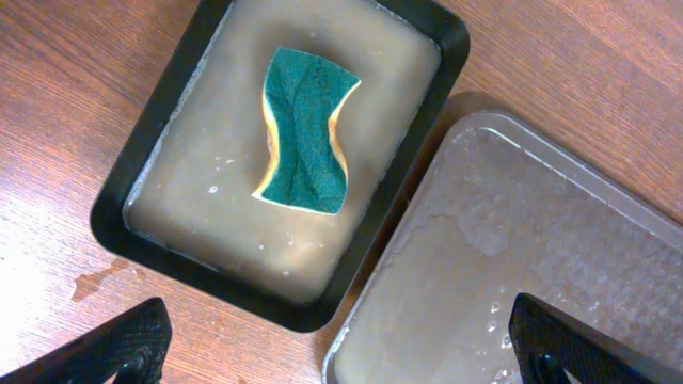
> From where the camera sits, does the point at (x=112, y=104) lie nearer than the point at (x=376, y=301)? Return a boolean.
true
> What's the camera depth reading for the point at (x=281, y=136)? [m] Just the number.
0.261
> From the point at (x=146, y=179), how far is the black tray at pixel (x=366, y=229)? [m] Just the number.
0.178
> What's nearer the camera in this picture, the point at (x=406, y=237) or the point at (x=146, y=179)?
point at (x=146, y=179)
